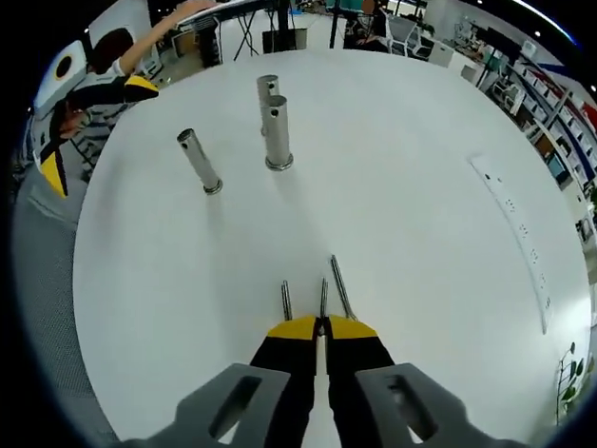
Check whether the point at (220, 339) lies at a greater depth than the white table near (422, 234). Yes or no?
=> No.
